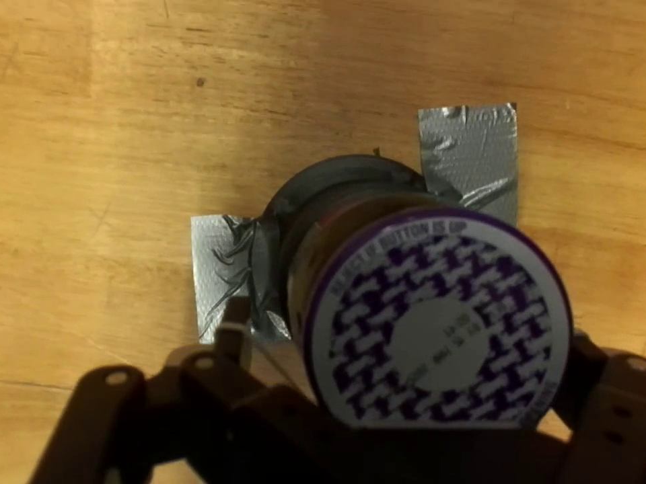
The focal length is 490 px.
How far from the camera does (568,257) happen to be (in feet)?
0.88

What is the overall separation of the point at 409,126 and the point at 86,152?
0.531ft

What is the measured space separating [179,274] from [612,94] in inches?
9.34

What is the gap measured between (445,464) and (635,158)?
0.784 ft

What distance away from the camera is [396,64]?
0.25 m

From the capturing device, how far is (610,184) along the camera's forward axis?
265mm

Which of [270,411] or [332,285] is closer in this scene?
[270,411]

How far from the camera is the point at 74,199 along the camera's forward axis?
9.50 inches

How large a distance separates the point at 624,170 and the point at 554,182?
3.7 cm

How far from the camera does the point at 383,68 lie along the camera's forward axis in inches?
9.71

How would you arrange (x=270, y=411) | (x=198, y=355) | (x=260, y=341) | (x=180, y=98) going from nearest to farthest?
(x=270, y=411), (x=198, y=355), (x=180, y=98), (x=260, y=341)

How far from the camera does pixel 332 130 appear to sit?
24.9cm

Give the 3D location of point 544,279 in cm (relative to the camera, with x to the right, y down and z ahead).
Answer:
(5.3, 0.9, 12.2)

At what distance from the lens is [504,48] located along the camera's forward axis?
251mm

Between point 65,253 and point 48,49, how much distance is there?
0.10 meters

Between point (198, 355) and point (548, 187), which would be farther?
point (548, 187)

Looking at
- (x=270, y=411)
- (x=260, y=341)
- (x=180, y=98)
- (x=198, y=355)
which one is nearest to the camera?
(x=270, y=411)

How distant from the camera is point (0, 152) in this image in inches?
9.26

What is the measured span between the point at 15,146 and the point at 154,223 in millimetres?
77

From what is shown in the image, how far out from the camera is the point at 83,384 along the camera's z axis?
3.95 inches

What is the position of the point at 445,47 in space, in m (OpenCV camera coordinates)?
(0.060, -0.096, 0.248)

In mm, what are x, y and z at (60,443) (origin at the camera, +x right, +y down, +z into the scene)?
(-46, 35, 83)

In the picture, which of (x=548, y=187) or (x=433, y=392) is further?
(x=548, y=187)
